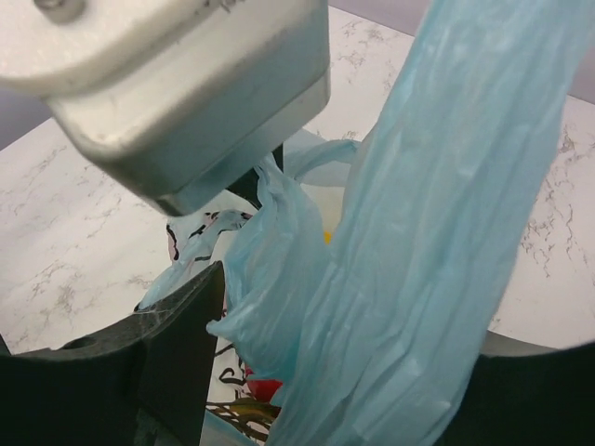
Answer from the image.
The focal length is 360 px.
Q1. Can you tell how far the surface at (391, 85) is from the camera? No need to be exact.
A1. Approximately 0.54 m.

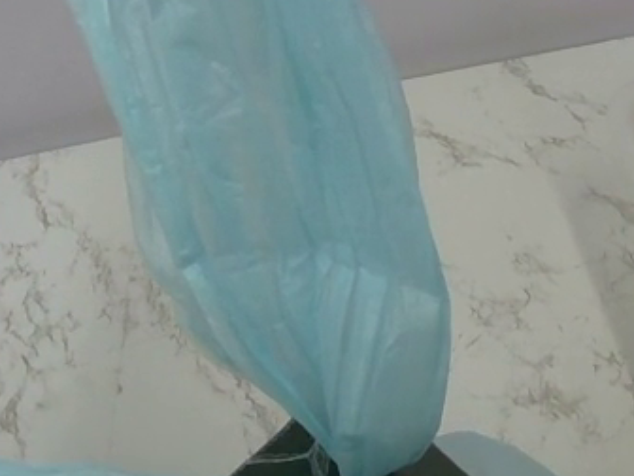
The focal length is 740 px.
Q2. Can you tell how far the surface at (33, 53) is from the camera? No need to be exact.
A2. Approximately 0.63 m.

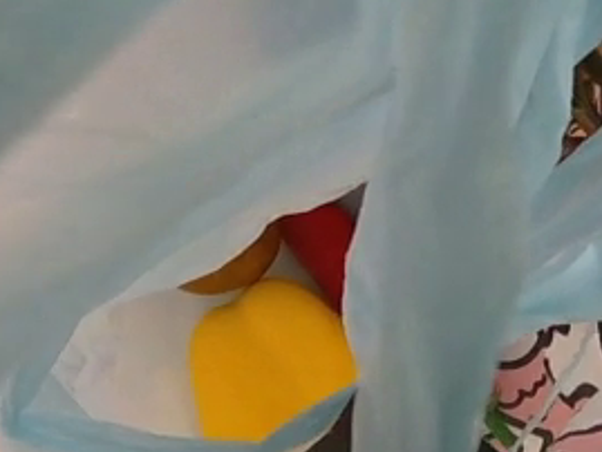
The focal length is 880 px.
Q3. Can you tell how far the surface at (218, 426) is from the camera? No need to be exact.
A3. Approximately 0.36 m.

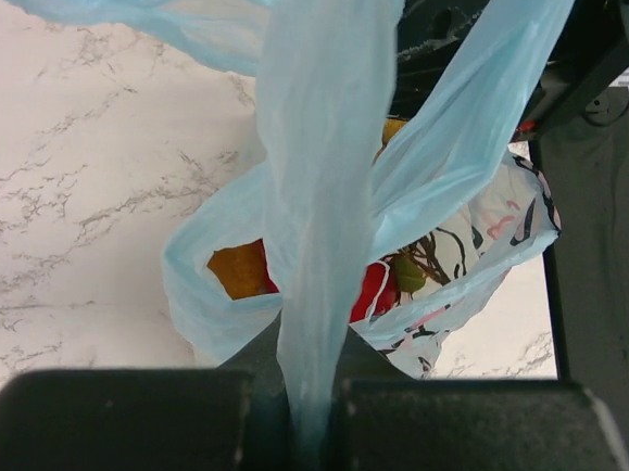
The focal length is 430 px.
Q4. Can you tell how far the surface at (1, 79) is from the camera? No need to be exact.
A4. Approximately 0.40 m.

